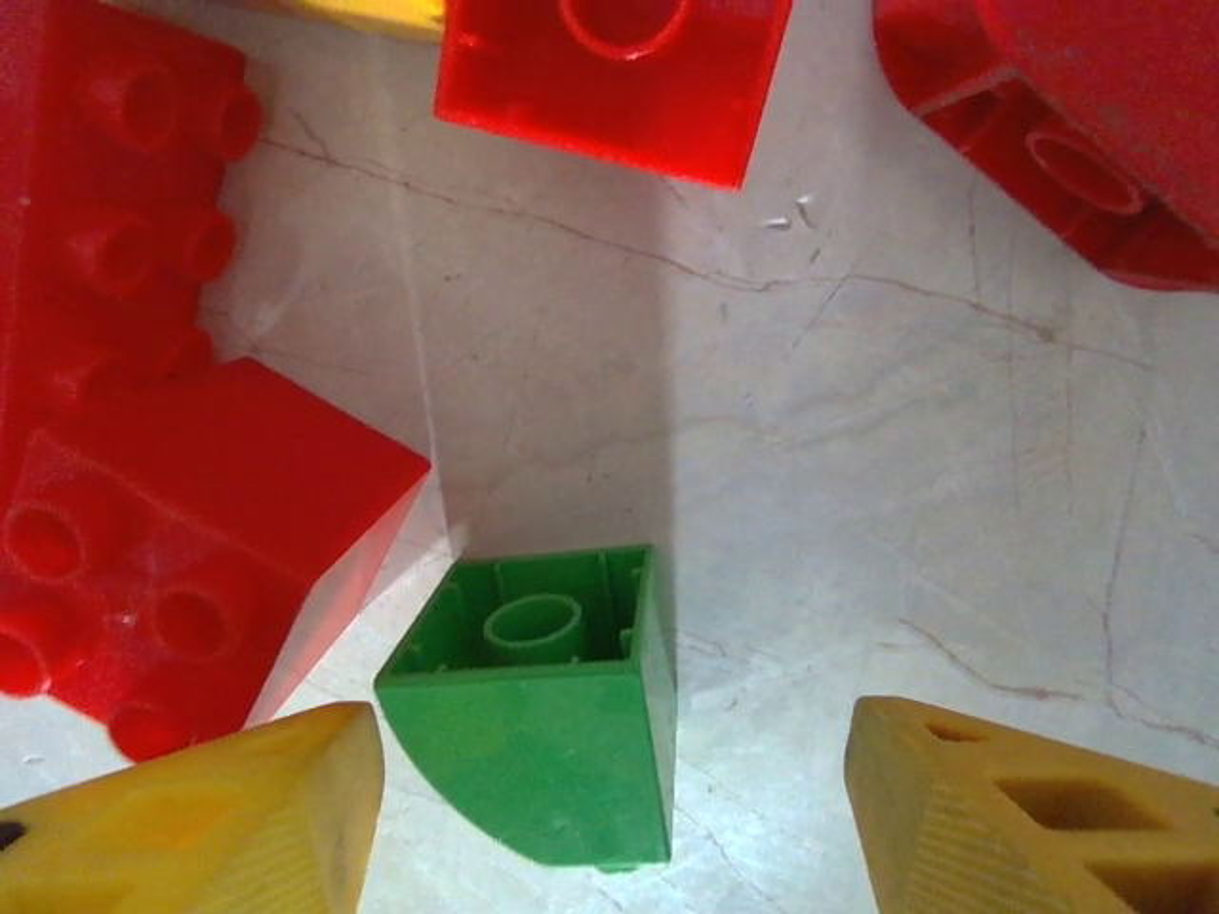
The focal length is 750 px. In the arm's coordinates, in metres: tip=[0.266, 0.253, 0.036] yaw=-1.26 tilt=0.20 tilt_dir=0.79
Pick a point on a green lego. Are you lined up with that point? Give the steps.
Green lego: pixel (541, 713)
Going straight down, the gripper lands at: (612, 741)
Offset right in the image: about -0.008 m
Offset up in the image: about 0.009 m
Image right, in the arm's axes = (cos(yaw), sin(yaw)) = (cos(-1.26), sin(-1.26)) = (0.306, -0.952)
Image up, in the arm's axes = (-sin(yaw), cos(yaw)) = (0.952, 0.306)
Move = offset right * image right + offset up * image up = -0.008 * (0.306, -0.952) + 0.009 * (0.952, 0.306) = (0.006, 0.010) m
Goal = tip + move = (0.266, 0.253) + (0.006, 0.010) = (0.272, 0.263) m
Length of the move = sqrt(0.006^2 + 0.010^2) = 0.012 m
Lined up (within 0.02 m)? 0.012 < 0.02, so yes
